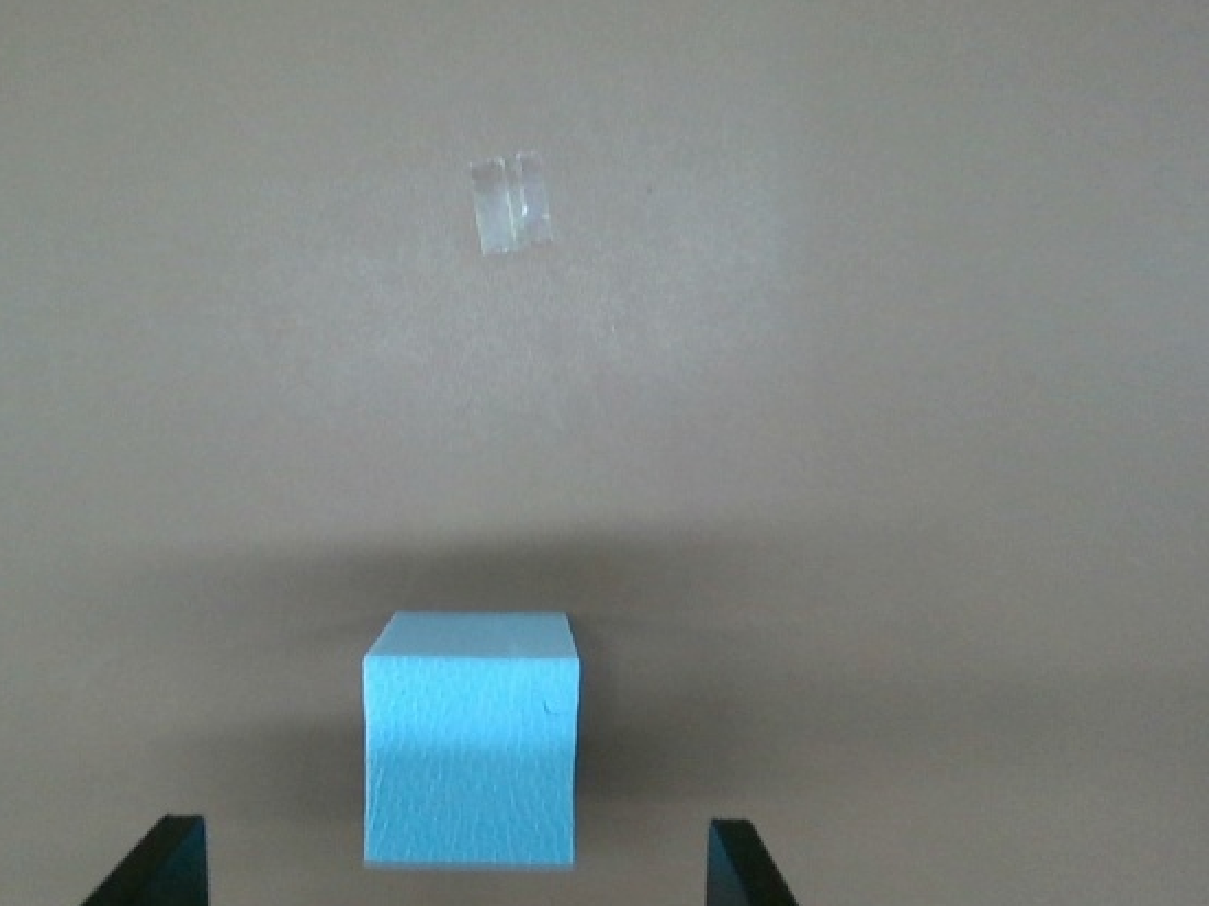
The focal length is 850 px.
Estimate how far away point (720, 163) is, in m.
0.265
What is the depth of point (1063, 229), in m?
0.267
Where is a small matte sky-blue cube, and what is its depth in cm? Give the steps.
Position in the image: (470, 692)
Edge pixels: (367, 739), (575, 739)
Size in pixels = 575 − 367 = 208 px
True size ≈ 5.0 cm
Distance from the camera = focal length × true size / size in pixels = 850 × 5.0 / 208 = 20.4 cm
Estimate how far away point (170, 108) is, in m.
0.264
